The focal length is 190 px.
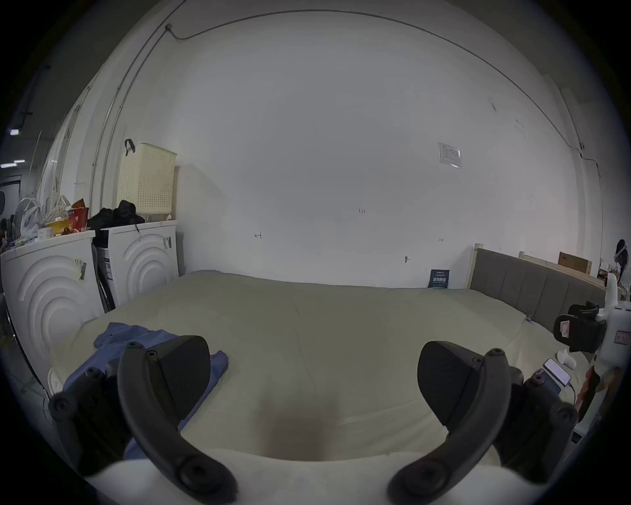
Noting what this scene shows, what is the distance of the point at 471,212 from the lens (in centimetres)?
106.9

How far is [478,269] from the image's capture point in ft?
3.310

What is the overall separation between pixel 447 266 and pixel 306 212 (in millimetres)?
1076

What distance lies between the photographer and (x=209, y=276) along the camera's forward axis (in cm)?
105.8

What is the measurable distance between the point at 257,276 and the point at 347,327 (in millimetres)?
750

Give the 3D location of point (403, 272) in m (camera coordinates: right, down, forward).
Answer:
(0.582, 0.124, 1.159)

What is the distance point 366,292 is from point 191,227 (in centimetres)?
125.7

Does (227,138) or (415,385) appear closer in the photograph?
(415,385)

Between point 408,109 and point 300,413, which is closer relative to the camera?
point 300,413

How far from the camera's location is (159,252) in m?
0.882

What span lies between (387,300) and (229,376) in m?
0.793

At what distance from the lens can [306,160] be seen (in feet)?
3.472

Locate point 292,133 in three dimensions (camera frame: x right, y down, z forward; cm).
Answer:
(-14.6, -76.1, 102.8)

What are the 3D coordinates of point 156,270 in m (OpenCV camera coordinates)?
(-0.959, 0.104, 0.857)

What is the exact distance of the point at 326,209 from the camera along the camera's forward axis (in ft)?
3.630

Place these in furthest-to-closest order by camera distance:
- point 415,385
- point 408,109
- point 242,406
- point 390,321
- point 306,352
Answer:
point 408,109 → point 390,321 → point 306,352 → point 415,385 → point 242,406

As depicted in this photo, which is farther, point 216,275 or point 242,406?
point 216,275

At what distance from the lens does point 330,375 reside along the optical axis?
15.94 inches

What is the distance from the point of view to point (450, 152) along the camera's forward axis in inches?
39.50

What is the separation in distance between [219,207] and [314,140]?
754 millimetres

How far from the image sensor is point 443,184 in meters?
1.050

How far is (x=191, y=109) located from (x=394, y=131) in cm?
157.1

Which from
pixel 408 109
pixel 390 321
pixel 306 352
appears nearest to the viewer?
pixel 306 352
